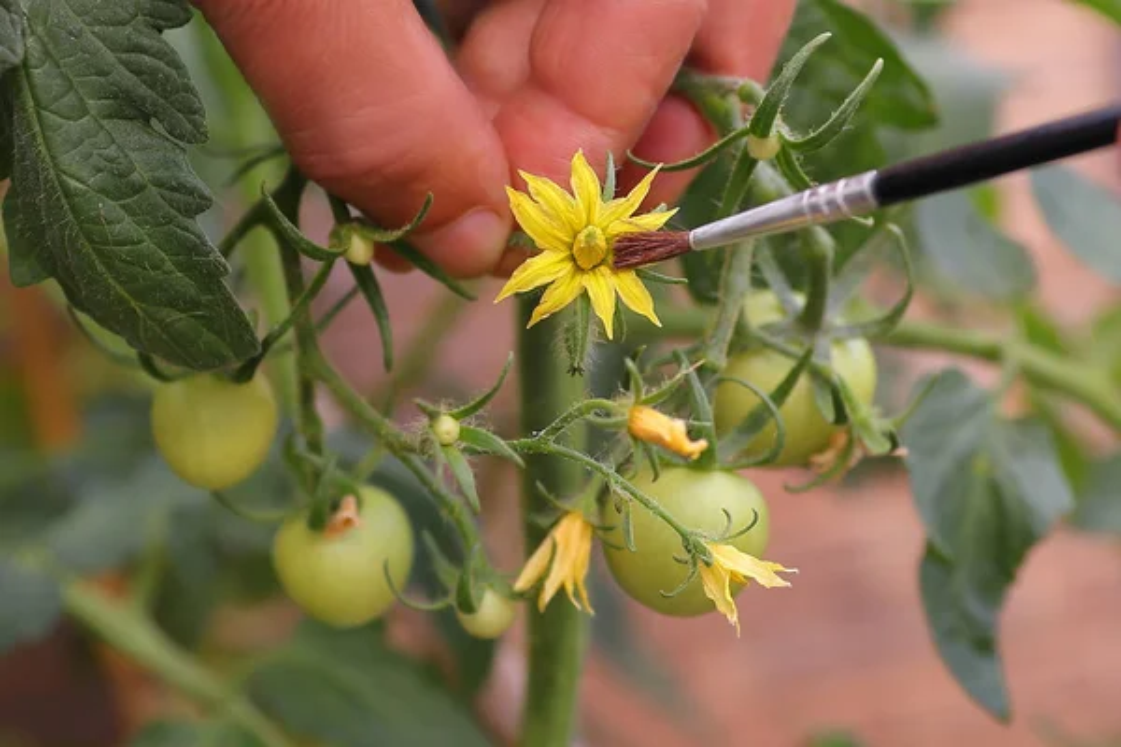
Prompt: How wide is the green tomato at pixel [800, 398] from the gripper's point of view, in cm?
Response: 2.7

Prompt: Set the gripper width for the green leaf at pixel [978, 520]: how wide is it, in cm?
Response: 2.9

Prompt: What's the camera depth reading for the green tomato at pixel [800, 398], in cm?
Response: 30.7

